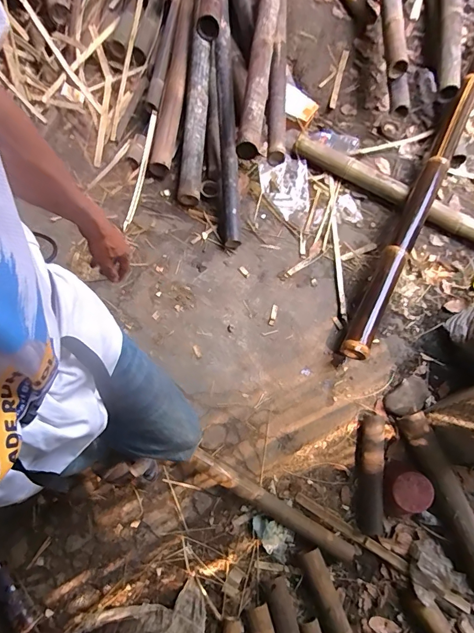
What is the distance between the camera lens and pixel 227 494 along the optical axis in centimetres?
128.9

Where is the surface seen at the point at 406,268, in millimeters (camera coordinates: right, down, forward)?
(673, -166, 1724)

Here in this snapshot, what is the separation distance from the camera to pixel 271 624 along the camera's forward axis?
1105 mm

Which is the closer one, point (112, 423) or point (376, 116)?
point (112, 423)

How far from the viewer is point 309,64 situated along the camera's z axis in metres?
2.09

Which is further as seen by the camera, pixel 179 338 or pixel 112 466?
pixel 179 338

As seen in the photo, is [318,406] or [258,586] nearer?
[258,586]

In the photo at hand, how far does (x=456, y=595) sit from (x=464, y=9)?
2.62m

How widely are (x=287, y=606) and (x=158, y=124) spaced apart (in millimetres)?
1866

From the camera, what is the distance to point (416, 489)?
4.187ft

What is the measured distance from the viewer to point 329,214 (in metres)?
1.84

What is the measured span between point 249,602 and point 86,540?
0.57 meters

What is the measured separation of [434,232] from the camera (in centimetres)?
179.9

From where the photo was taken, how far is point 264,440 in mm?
1374

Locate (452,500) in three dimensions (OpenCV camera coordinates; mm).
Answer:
(713, 620, 1285)

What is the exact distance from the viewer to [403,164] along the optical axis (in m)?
1.95

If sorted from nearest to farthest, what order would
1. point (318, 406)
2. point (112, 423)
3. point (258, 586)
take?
1. point (112, 423)
2. point (258, 586)
3. point (318, 406)

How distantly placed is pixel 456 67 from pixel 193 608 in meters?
2.30

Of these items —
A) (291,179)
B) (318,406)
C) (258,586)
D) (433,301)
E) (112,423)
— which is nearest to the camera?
(112,423)

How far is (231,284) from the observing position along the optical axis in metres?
1.61

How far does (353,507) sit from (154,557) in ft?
2.34

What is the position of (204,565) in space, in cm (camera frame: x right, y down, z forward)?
(-11.1, 84.8, 121.0)

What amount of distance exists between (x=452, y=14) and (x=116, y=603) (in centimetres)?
266.1
